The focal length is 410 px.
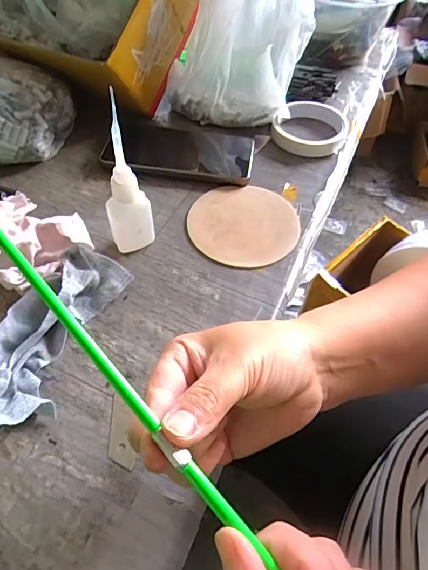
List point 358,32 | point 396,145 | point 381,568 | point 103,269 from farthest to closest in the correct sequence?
point 396,145 > point 358,32 > point 103,269 > point 381,568

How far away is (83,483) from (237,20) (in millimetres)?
459

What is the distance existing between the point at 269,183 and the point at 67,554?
354 millimetres

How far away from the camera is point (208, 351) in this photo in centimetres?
22.4

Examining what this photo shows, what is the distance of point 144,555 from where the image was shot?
24.5cm

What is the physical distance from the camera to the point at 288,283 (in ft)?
1.192

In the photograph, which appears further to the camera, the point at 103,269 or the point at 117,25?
the point at 117,25

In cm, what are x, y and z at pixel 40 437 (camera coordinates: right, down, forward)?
(-11.5, 10.0, 28.1)

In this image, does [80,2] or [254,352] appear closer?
[254,352]

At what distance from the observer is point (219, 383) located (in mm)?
193

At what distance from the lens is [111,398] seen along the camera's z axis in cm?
29.8

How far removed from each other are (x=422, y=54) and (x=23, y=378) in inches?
59.38

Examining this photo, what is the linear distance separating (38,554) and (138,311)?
0.168m

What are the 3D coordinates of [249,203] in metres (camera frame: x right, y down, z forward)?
(0.036, -0.083, 0.415)

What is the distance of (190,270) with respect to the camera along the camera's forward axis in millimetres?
366

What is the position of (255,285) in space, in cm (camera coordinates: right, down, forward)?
(3.6, 0.0, 35.9)

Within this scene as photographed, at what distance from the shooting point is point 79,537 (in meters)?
0.250

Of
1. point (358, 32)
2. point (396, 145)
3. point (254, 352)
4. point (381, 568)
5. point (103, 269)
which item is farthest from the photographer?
point (396, 145)

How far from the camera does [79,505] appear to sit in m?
0.259

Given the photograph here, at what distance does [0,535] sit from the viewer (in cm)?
24.9

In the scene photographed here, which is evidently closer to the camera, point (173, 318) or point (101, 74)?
point (173, 318)

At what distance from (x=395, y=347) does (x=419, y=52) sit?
1394 millimetres

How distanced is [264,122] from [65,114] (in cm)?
22.7
